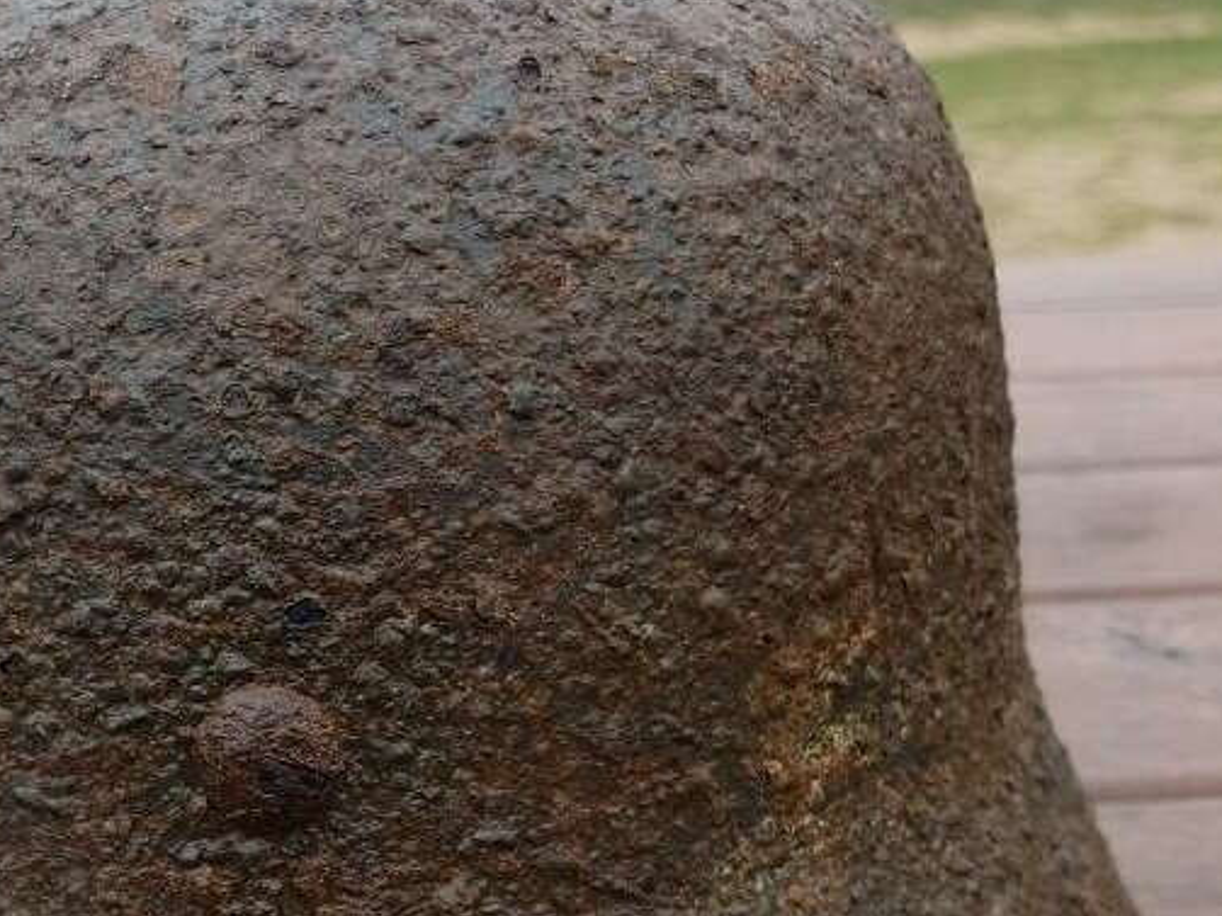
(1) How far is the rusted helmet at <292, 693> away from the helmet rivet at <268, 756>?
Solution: 0.8 centimetres
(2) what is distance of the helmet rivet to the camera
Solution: 38.4 centimetres
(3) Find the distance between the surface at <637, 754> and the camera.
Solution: 39.5 centimetres
